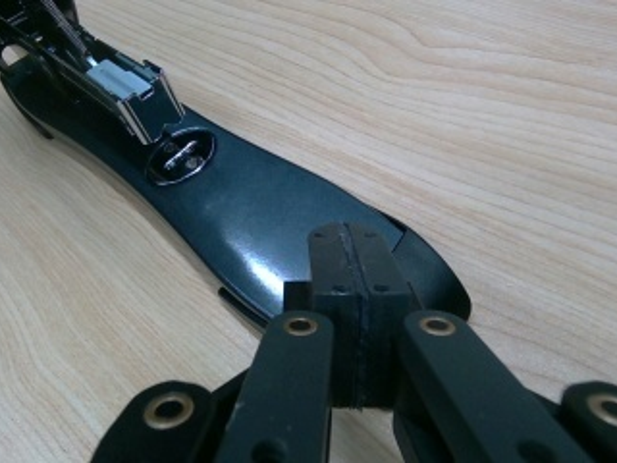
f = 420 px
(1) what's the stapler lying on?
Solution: A light wood-grain surface
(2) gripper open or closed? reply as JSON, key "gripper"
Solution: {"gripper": "closed"}
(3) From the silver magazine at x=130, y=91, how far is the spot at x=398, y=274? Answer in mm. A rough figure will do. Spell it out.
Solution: one hundred four millimetres
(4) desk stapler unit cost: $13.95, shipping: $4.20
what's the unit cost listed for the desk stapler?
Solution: $13.95
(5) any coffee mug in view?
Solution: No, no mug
